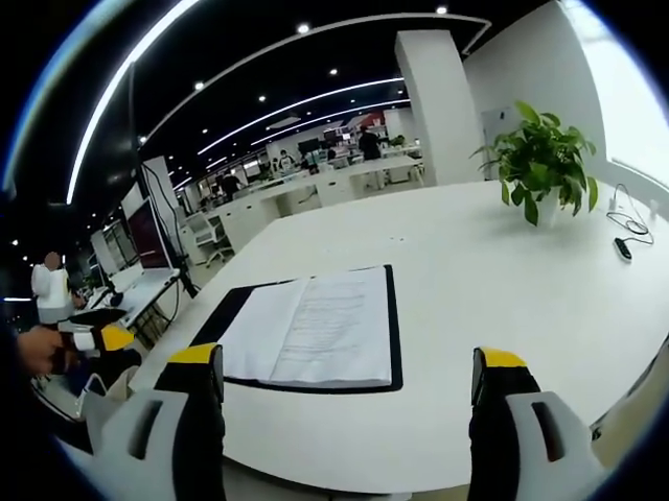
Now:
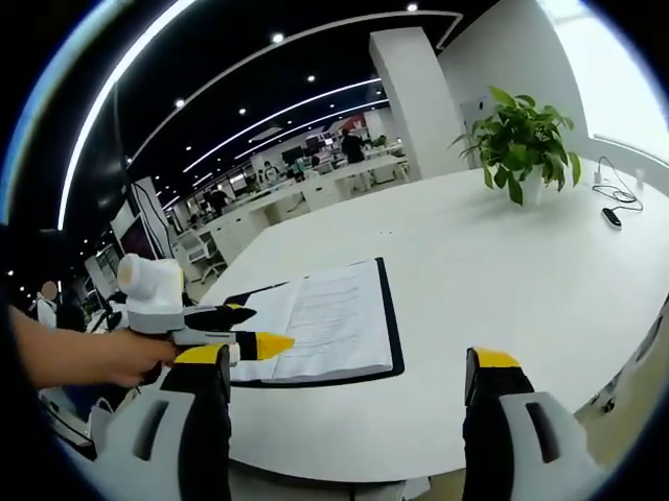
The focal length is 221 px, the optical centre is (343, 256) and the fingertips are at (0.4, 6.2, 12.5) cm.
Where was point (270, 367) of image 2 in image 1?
[268, 368]
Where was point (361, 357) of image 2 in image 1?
[360, 369]
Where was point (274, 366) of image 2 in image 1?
[272, 368]
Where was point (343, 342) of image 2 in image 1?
[344, 352]
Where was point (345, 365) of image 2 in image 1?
[343, 375]
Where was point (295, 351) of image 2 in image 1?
[294, 354]
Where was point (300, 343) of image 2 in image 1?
[300, 347]
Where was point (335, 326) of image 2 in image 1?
[337, 333]
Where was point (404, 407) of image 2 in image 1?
[399, 422]
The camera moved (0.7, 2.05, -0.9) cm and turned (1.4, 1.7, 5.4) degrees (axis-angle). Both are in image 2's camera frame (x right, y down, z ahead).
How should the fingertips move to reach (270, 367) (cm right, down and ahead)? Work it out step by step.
In image 1: (268, 368)
Lens distortion: too large to triangulate
Estimated depth: about 31.9 cm
Right of the camera: about -12.1 cm
Down from the camera: about 18.6 cm
Offset = (right, down, depth) - fingertips = (-12.1, 18.6, 31.9) - (0.4, 6.2, 12.5) = (-12.5, 12.4, 19.4) cm
Between the fingers? no
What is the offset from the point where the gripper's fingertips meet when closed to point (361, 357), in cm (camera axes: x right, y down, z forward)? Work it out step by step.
In image 1: (360, 369)
Lens distortion: too large to triangulate
Estimated depth: about 28.5 cm
Right of the camera: about 2.5 cm
Down from the camera: about 14.1 cm
Offset = (right, down, depth) - fingertips = (2.5, 14.1, 28.5) - (0.4, 6.2, 12.5) = (2.1, 7.9, 16.0) cm
Between the fingers? no
